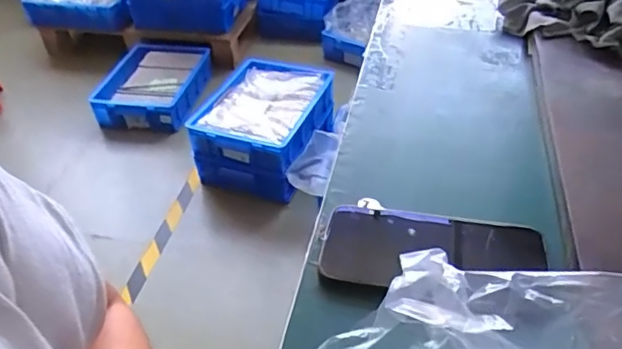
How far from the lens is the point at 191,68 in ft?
6.63

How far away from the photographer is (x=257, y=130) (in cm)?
151.3

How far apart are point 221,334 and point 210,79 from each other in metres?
1.08

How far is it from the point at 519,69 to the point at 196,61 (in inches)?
64.69

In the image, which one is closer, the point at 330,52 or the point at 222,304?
the point at 222,304

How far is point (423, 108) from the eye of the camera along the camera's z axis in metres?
0.55

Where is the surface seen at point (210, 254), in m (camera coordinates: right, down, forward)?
(-0.287, 0.227, 1.522)

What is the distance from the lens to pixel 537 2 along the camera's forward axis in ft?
2.14

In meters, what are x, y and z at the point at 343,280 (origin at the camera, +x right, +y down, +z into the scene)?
(0.023, 0.076, 0.386)

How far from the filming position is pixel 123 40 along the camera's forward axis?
2.26 meters

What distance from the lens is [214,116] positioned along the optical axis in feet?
5.11

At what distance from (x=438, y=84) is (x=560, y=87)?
122 mm

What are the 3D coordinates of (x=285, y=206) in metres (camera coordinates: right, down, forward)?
(-0.074, 0.093, 1.561)

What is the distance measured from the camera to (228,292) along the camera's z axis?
141.8 centimetres

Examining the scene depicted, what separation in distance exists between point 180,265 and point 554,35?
117.5 centimetres

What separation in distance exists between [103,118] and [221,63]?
1.829 feet

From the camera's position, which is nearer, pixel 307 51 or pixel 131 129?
pixel 131 129

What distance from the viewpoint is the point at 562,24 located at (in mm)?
613

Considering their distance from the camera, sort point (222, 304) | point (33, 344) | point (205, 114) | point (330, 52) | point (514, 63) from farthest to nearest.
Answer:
1. point (330, 52)
2. point (205, 114)
3. point (222, 304)
4. point (514, 63)
5. point (33, 344)

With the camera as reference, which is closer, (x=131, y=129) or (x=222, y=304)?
(x=222, y=304)

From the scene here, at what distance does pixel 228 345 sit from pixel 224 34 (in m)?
1.32

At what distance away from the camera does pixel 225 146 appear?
1.49 m

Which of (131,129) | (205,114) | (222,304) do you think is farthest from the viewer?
(131,129)
